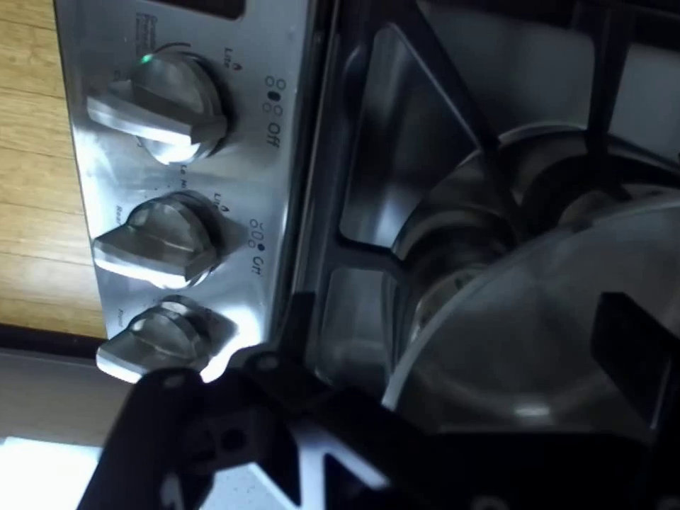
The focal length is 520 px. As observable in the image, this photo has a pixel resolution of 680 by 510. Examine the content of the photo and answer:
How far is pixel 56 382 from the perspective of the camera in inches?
54.92

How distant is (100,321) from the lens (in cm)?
144.7

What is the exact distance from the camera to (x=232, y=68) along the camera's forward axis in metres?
0.246

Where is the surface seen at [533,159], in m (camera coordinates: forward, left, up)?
(0.214, -0.081, 0.040)

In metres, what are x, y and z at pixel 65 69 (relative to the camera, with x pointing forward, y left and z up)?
(0.277, 0.143, 0.097)

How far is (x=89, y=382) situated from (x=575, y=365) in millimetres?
1429

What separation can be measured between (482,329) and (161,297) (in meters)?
0.202

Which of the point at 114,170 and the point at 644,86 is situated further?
the point at 114,170

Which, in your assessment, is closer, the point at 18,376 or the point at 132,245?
the point at 132,245

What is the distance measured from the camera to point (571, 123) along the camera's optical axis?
0.888 ft

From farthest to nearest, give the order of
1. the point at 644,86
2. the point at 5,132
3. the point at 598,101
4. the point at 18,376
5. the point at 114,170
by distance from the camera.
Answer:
the point at 18,376 → the point at 5,132 → the point at 114,170 → the point at 644,86 → the point at 598,101

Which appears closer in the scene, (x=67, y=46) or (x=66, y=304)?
(x=67, y=46)

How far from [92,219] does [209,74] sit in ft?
0.420

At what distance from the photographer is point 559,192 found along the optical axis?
0.191 metres

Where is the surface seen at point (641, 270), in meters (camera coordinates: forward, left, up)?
(0.231, -0.137, -0.007)

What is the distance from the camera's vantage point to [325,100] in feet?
0.794

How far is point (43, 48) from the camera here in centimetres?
112.3

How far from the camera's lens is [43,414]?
1314 millimetres

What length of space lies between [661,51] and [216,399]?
25.3 centimetres

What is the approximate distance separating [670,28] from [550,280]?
0.126 metres

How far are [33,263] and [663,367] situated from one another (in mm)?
1511

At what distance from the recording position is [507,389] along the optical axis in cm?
27.0

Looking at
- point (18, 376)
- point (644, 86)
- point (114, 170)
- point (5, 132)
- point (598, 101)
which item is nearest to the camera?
point (598, 101)
